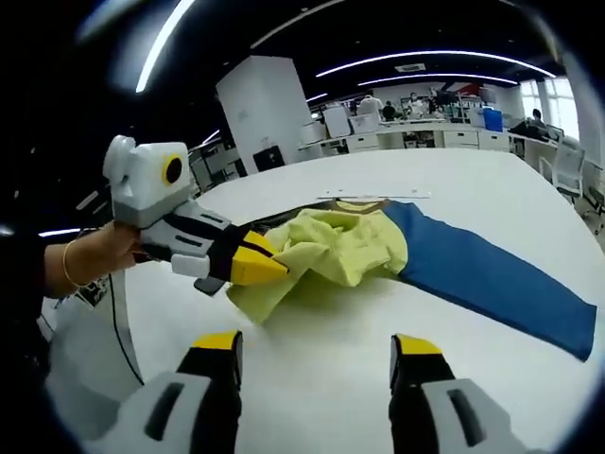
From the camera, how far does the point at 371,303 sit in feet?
0.683

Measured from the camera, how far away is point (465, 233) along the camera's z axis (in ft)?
0.791

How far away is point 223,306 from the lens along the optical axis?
0.893 ft

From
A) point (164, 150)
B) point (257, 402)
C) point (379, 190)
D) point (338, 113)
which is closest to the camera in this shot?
point (164, 150)

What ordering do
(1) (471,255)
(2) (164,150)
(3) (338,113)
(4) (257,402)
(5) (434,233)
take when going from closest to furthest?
(2) (164,150) → (4) (257,402) → (1) (471,255) → (5) (434,233) → (3) (338,113)

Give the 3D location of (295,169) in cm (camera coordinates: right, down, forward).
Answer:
(-9.5, -39.9, 104.4)

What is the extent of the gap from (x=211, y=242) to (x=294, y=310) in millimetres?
134

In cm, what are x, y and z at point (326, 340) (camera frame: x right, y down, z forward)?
(1.4, 9.9, 18.5)

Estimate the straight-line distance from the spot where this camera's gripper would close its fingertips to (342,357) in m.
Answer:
0.066

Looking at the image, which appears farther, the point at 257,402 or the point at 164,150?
the point at 257,402

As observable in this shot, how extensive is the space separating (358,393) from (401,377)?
0.091 m

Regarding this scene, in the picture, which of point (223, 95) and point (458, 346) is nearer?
point (458, 346)

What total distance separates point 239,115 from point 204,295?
3207 millimetres

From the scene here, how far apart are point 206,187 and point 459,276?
625.4 centimetres

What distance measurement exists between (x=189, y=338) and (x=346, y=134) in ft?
8.085

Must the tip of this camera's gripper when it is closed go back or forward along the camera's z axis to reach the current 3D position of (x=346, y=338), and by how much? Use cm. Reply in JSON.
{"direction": "forward", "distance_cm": 5.3}

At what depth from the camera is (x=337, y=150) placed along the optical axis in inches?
138.33

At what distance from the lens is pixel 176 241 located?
0.131 m

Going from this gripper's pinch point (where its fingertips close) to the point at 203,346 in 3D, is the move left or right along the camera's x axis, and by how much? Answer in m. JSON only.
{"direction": "left", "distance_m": 0.065}

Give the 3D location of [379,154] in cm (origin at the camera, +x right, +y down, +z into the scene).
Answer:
(31.3, -41.0, 83.2)

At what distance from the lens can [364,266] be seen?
21.8 centimetres

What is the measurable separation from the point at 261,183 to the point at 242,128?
7.884ft

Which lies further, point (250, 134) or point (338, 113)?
point (250, 134)

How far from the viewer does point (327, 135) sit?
7.696ft

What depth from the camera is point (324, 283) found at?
25.8cm

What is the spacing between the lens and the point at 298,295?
253 millimetres

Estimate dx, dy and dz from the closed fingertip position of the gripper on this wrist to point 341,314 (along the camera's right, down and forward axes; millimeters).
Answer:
(21, 24, 81)
